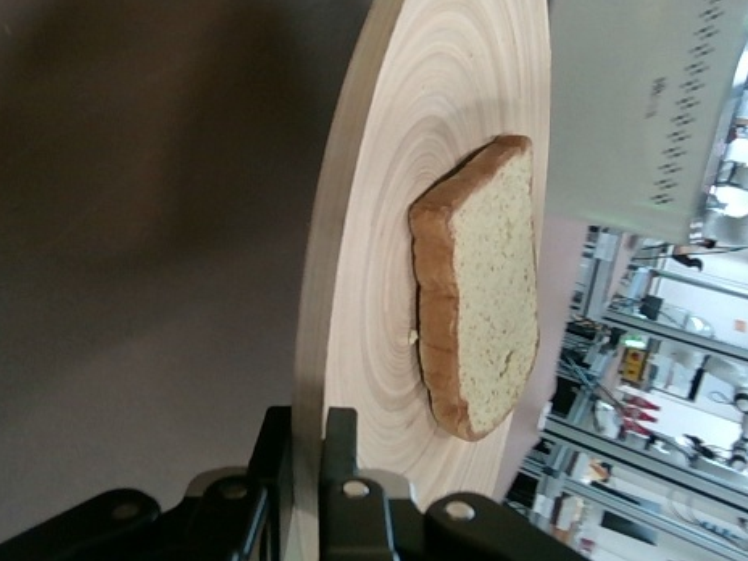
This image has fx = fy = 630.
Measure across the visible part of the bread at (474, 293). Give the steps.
True span ~ 12.9 cm
Opposite edges: (469, 156), (480, 437)
Span in the image = sqrt((480 - 469)**2 + (437 - 156)**2) = 281 px
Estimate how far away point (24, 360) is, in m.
0.19
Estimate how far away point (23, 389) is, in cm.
19.4
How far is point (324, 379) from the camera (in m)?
0.14
